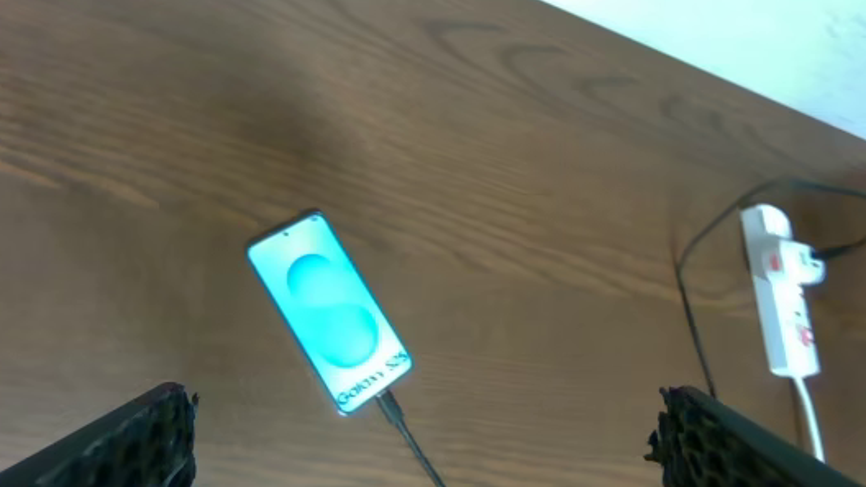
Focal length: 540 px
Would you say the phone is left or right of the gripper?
left

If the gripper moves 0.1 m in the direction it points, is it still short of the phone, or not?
yes

